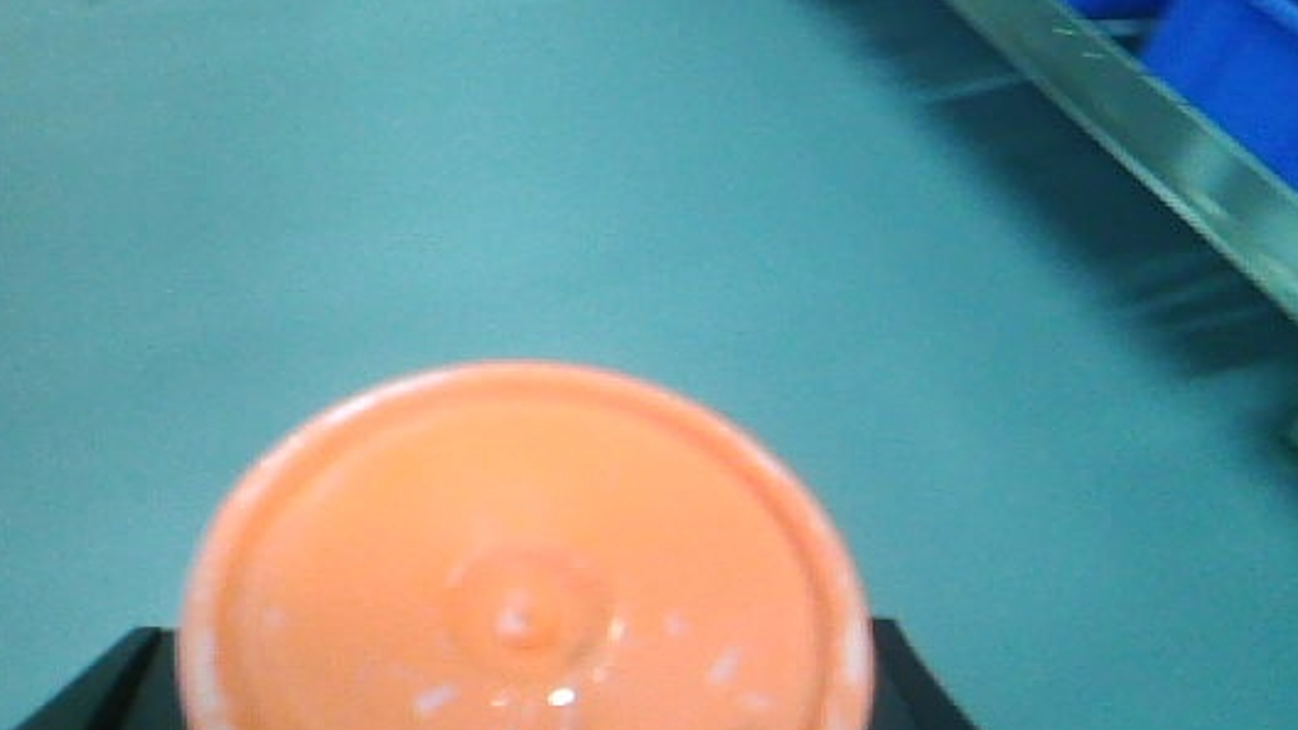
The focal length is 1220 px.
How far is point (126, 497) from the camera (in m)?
1.389
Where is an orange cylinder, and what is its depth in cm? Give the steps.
Location: (527, 669)
Edges: (180, 680), (873, 680)
Size in pixels = 873 − 180 = 693 px
Physical size ≈ 5.0 cm
Distance from the camera = focal length × physical size / size in pixels = 1220 × 5.0 / 693 = 8.8 cm
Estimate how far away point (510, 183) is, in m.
1.804
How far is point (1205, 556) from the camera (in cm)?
140.1
